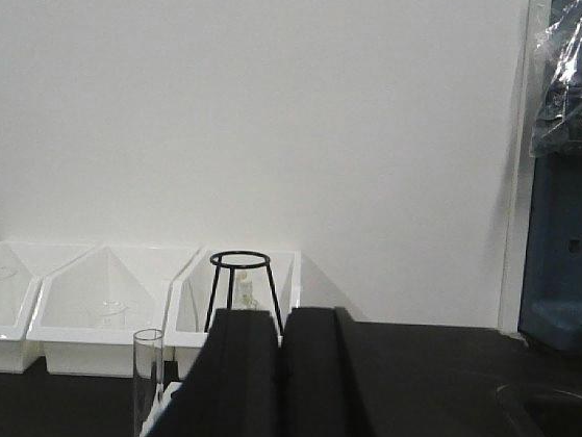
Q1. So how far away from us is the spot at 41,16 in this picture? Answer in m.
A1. 0.750

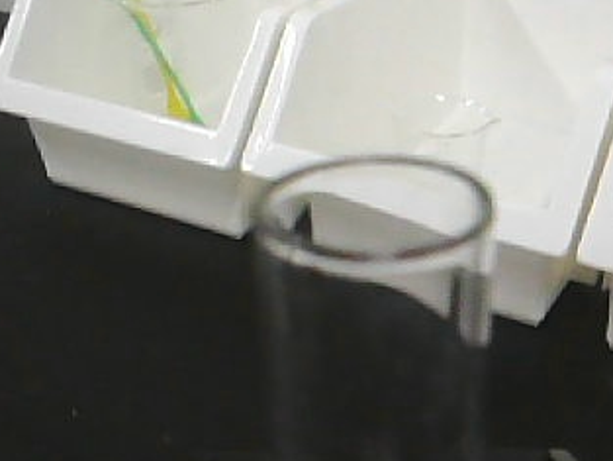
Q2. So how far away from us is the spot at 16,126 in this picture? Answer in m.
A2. 0.619

